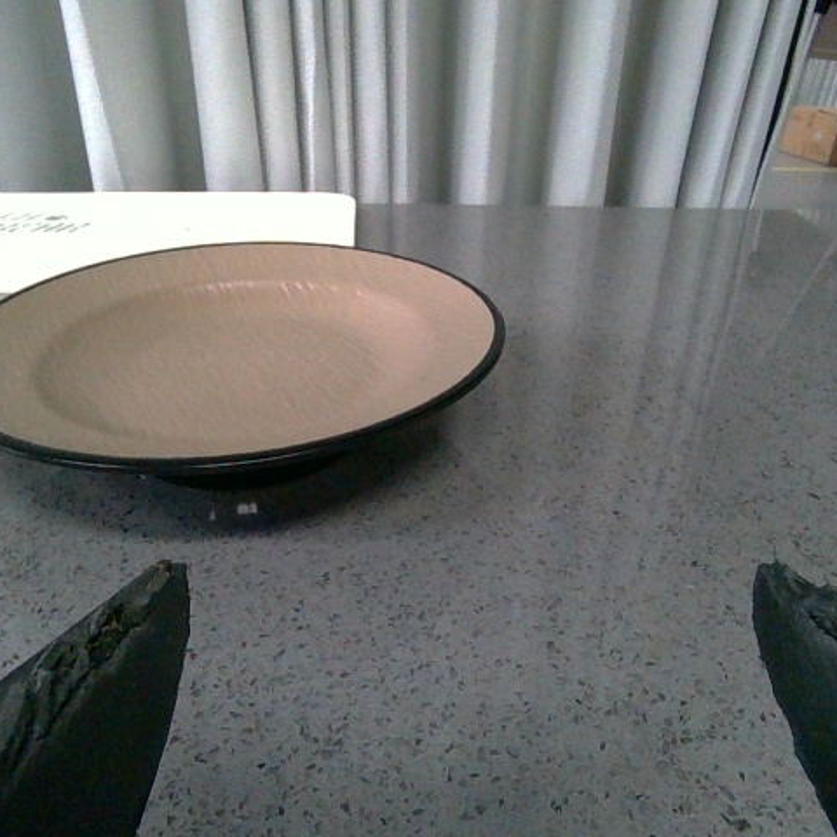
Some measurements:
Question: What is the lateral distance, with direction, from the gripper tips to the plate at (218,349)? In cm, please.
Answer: left 9.5 cm

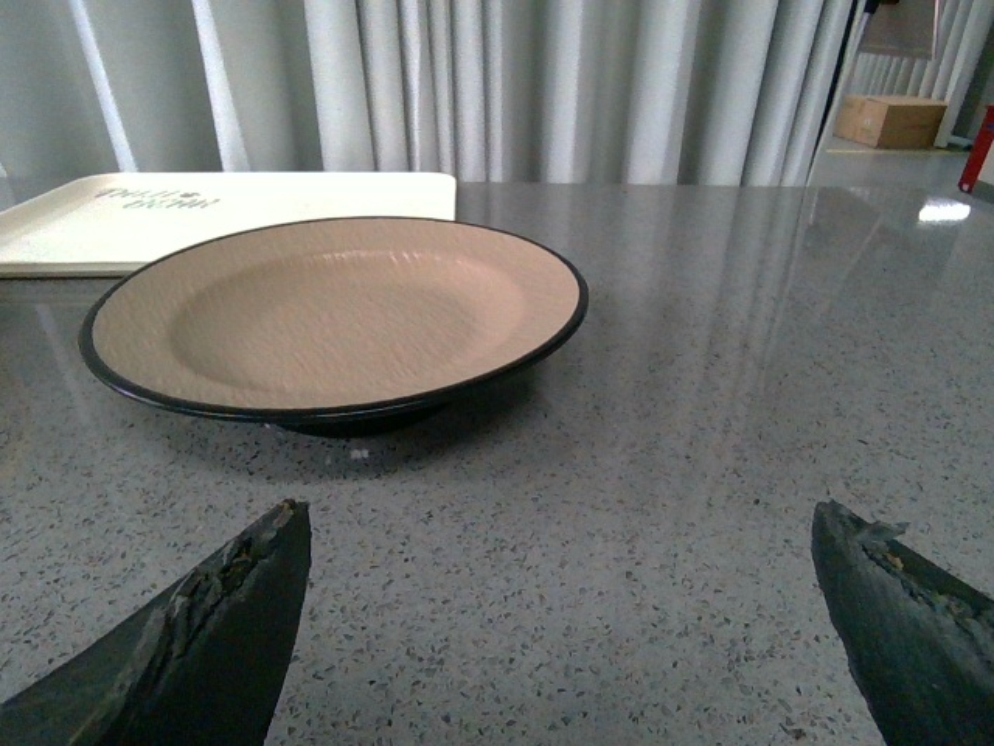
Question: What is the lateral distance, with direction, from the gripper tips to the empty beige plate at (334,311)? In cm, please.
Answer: left 9.6 cm

